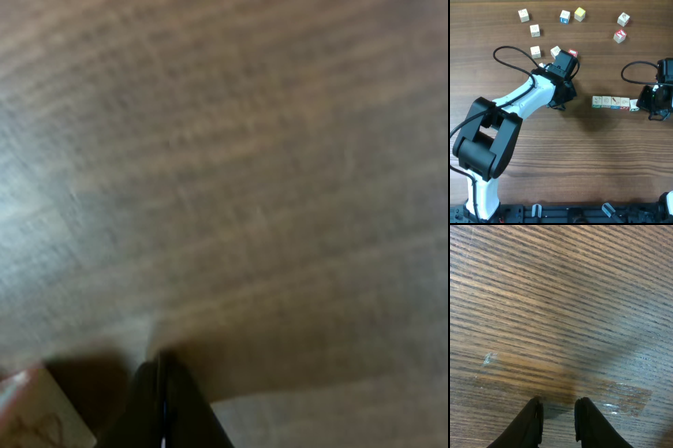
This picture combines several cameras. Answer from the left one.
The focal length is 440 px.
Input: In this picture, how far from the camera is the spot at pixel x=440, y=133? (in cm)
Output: about 8.1 centimeters
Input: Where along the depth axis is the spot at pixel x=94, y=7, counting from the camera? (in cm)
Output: about 7.7 centimeters
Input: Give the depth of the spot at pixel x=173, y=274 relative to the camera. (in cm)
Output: about 9.0 centimeters
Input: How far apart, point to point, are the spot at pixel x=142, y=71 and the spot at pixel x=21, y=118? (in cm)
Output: about 2.6 centimeters
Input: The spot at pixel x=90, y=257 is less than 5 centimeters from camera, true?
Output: no
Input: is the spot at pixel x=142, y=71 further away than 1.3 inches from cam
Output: yes
